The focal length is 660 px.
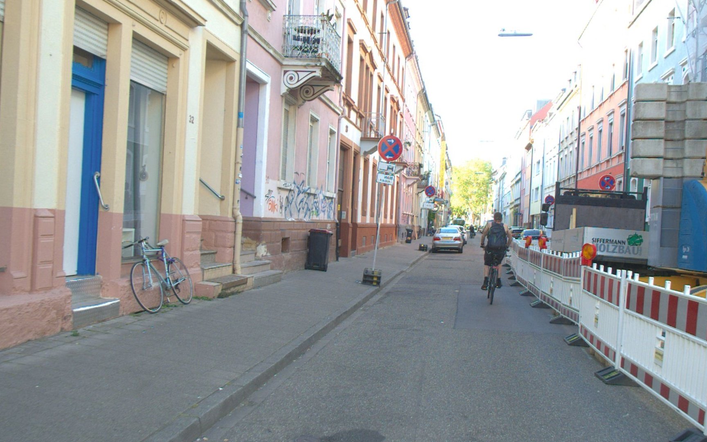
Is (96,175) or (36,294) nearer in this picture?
(36,294)

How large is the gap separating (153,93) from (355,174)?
54.0 ft

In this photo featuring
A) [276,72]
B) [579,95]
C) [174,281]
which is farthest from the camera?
[579,95]

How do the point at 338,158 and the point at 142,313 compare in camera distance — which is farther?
the point at 338,158

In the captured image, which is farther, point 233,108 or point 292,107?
point 292,107

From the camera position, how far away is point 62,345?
20.4 ft

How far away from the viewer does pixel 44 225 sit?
6.63 meters

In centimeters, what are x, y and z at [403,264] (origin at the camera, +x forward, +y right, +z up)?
(2314, 176, -146)

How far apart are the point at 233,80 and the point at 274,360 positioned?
6.41 meters

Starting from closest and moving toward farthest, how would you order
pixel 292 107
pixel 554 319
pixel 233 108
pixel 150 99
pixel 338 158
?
pixel 150 99
pixel 554 319
pixel 233 108
pixel 292 107
pixel 338 158

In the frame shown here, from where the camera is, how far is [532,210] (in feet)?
244

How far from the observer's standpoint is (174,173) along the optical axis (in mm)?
9694

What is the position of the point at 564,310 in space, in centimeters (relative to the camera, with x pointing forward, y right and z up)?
(1085, 349, -140)

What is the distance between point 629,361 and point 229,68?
327 inches

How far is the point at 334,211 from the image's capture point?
21.4 m

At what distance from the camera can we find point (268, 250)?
46.3 feet

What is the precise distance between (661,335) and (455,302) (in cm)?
697

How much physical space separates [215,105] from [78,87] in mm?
4177

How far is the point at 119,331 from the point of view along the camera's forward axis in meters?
7.09

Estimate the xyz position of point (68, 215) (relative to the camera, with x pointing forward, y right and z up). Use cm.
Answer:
(783, -335, 6)

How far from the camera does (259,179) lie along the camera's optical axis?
13.8 metres

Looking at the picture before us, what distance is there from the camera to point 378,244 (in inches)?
1251

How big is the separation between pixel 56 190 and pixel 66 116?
756mm
